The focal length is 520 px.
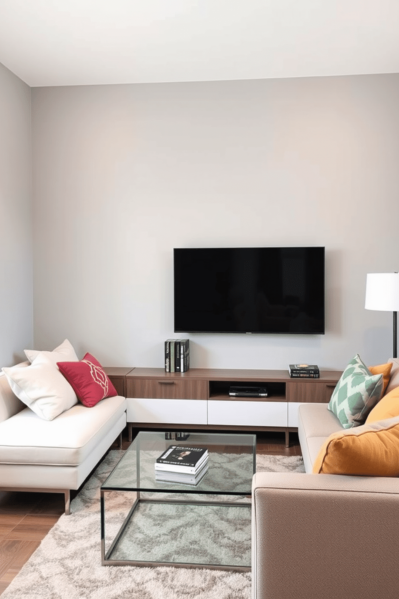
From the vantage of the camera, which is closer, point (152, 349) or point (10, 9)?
point (10, 9)

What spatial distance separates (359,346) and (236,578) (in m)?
2.48

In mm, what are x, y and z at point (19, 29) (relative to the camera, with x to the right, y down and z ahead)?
(-1161, -1738, 3355)

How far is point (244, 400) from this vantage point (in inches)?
160

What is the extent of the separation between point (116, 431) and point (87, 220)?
183 cm

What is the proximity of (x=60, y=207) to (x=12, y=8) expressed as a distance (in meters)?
1.70

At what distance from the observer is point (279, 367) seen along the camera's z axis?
4.36 metres

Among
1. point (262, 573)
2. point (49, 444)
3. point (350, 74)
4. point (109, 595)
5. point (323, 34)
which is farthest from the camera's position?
point (350, 74)

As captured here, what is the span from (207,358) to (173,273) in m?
0.78

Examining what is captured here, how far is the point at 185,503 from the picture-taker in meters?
2.94

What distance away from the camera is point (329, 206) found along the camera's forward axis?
14.0 ft

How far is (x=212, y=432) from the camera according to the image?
4.19 metres

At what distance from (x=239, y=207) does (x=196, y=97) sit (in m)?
0.99

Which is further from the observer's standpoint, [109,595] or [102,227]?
[102,227]

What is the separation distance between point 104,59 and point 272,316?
235cm

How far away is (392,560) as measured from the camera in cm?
152

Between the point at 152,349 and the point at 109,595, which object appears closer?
the point at 109,595

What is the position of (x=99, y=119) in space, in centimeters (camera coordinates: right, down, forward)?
(-85, -154, 443)

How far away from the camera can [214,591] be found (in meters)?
2.15

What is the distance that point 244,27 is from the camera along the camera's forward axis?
3.32 m

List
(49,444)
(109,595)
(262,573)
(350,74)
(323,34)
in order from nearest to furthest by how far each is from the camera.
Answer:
1. (262,573)
2. (109,595)
3. (49,444)
4. (323,34)
5. (350,74)

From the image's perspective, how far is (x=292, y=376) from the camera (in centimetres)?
404

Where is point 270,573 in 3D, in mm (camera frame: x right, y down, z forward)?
(214, 821, 1556)
